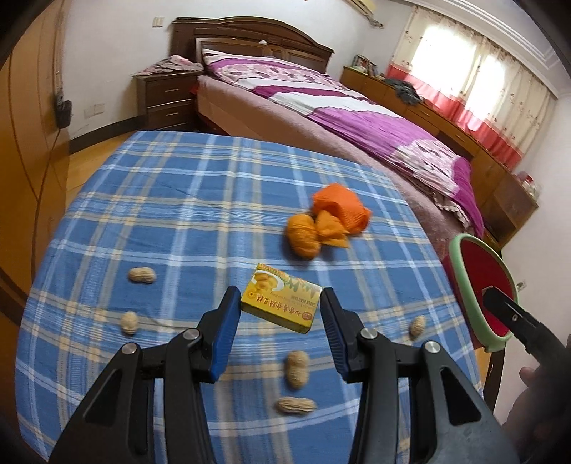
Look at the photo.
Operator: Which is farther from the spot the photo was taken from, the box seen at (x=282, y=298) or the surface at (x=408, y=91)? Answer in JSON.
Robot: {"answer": "surface at (x=408, y=91)"}
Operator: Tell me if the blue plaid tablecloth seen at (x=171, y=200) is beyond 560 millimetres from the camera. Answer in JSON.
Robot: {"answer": false}
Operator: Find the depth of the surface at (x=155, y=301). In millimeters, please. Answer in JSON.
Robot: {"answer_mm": 163}
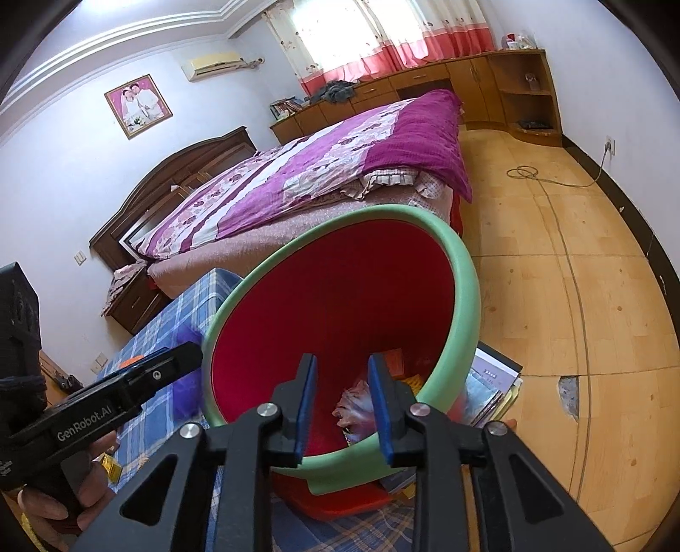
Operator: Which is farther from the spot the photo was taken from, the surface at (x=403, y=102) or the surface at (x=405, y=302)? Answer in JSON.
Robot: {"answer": "surface at (x=403, y=102)"}
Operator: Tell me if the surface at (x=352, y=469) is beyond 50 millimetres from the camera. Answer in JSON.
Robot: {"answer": true}
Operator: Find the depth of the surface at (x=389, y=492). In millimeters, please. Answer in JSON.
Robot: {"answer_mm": 273}
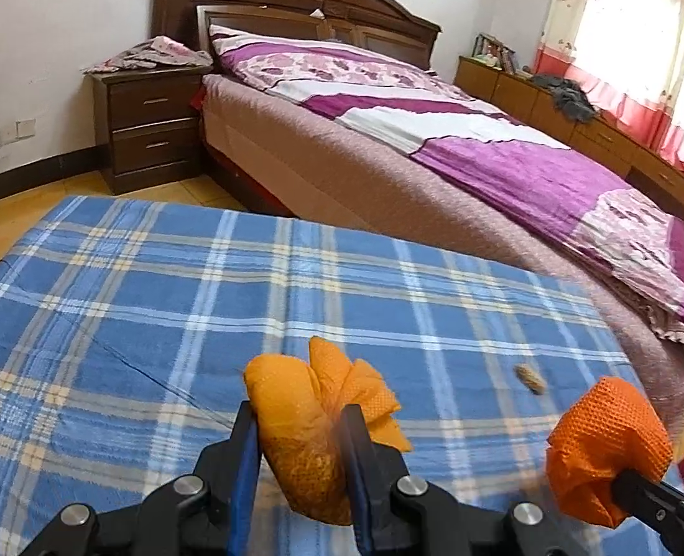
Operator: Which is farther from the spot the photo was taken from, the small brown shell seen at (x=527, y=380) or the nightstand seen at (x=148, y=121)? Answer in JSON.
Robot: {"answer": "nightstand"}
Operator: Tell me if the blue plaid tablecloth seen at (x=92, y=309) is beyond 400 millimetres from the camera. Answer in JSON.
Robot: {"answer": false}
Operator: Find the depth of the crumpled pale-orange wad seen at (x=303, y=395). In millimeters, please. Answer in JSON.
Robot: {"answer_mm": 107}
